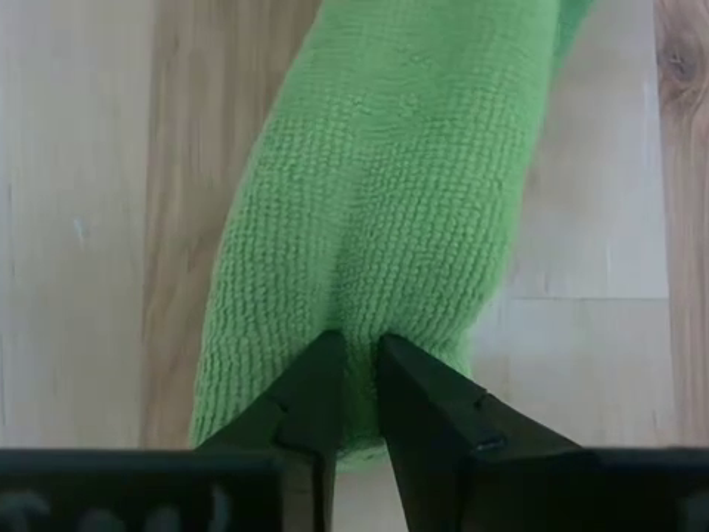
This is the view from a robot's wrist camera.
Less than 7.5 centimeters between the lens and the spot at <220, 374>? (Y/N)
N

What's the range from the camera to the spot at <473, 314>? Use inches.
4.2 inches from the camera.

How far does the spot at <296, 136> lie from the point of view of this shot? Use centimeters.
Looks like 10.4 centimeters.

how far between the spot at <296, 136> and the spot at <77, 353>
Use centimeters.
Estimated: 7.0 centimeters.

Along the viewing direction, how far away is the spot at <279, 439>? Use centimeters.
Looks like 5.9 centimeters.

